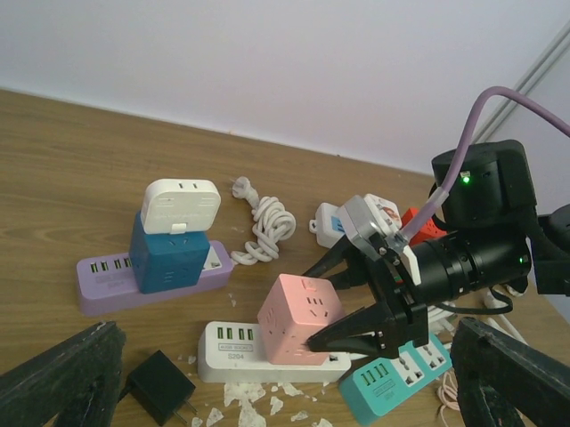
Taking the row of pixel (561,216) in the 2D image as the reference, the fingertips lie below it.
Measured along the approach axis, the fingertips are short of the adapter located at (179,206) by 208 mm.
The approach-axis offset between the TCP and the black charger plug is 131 mm.
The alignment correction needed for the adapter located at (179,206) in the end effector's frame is 92 mm to the left and 51 mm down.
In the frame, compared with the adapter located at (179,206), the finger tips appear lower.
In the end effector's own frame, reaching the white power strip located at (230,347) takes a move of 52 mm to the left, 186 mm down and 178 mm forward.
